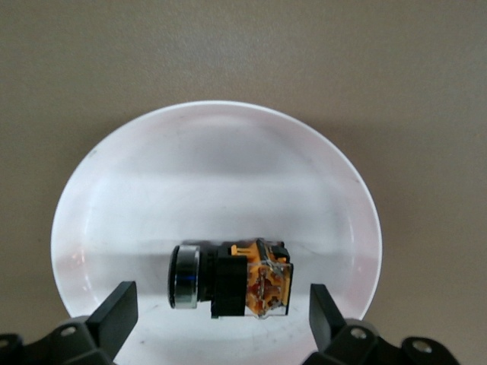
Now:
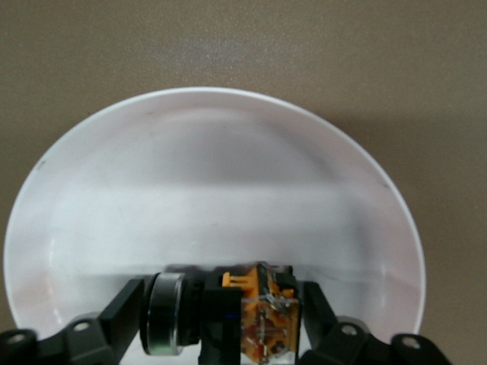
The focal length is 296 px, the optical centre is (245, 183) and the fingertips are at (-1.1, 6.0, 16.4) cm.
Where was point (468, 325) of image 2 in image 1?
[410, 290]
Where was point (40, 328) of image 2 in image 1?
[73, 291]
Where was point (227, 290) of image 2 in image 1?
[235, 257]
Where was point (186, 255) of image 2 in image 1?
[198, 232]
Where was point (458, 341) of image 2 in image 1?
[403, 302]
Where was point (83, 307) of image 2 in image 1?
[107, 275]
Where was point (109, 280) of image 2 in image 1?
[132, 252]
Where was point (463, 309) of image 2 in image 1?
[407, 277]
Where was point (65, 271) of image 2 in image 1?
[96, 242]
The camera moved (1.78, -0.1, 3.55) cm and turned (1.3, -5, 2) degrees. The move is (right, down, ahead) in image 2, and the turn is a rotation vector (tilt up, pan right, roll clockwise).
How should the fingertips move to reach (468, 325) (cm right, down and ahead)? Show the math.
In image 1: (410, 290)
Lens distortion: small
Without the rotation = (410, 290) rotated by (-1.3, 5, -2) degrees = (451, 297)
Disparity in y = 297 - 325 = -28 px
Pixels from centre = 297 - 183 = 114 px
Depth = (focal length × move down - pixels from centre × move ahead) / disparity = (296 × (-0.1) - 114 × 3.55) / (-28) = (-29.6 - 404.7) / (-28) = -434.3 / (-28) = 15.5 cm
Right of the camera = (x - centre x) × depth / focal length = (468 - 245) × 15.5 / 296 = 11.7 cm
Down from the camera = (y - centre y) × depth / focal length = (325 - 183) × 15.5 / 296 = 7.4 cm
From the fingertips = (right, down, depth) - fingertips = (11.7, 7.4, 15.5) - (-1.1, 6.0, 16.4) = (12.8, 1.4, -0.9) cm
Is that point where the fingertips would close? no
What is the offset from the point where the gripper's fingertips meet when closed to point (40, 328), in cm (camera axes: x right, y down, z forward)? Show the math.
In image 1: (73, 291)
Lens distortion: small
Without the rotation = (73, 291) rotated by (-1.3, 5, -2) degrees = (108, 299)
Disparity in x = 108 - 40 = 68 px
Pixels from centre = 108 - 245 = -137 px
Depth = (focal length × move right - pixels from centre × move ahead) / disparity = (296 × 1.78 - (-137) × 3.55) / 68 = (526.88 - (-486.35)) / 68 = 1013.23 / 68 = 14.9 cm
Right of the camera = (x - centre x) × depth / focal length = (40 - 245) × 14.9 / 296 = -10.3 cm
Down from the camera = (y - centre y) × depth / focal length = (328 - 183) × 14.9 / 296 = 7.3 cm
From the fingertips = (right, down, depth) - fingertips = (-10.3, 7.3, 14.9) - (-1.1, 6.0, 16.4) = (-9.2, 1.3, -1.5) cm
Is that point where the fingertips would close? no
